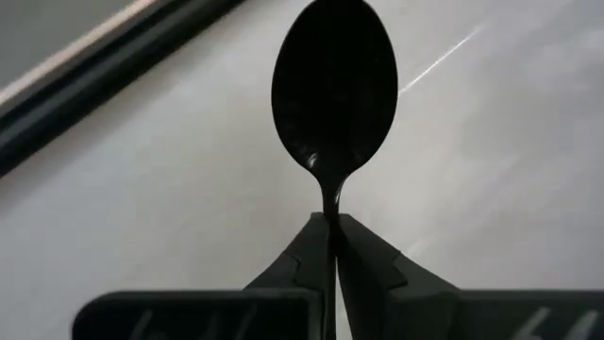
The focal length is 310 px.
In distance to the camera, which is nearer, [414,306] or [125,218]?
[414,306]

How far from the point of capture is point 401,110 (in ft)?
0.602

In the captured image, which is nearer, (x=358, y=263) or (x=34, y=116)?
(x=358, y=263)

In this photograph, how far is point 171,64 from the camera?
176mm

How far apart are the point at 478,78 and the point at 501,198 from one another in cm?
7.6

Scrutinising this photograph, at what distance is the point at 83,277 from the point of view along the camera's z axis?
0.518 ft

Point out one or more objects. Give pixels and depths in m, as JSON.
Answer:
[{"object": "black spoon", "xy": [335, 90], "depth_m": 0.095}]

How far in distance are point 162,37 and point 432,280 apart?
18.4 cm

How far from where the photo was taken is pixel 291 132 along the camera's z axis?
9.9 centimetres

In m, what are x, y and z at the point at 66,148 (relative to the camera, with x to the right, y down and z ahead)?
(-0.130, -0.013, 0.165)

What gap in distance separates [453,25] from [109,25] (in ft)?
0.664

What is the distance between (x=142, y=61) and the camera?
0.174 meters

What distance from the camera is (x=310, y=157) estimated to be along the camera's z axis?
3.90 inches

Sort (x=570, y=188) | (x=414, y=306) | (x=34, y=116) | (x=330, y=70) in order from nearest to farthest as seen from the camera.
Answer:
1. (x=414, y=306)
2. (x=330, y=70)
3. (x=34, y=116)
4. (x=570, y=188)

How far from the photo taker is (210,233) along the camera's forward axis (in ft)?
0.545

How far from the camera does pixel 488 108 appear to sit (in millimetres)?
188

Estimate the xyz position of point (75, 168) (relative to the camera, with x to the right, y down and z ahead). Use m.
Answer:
(-0.125, -0.002, 0.164)

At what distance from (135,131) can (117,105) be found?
0.73 inches
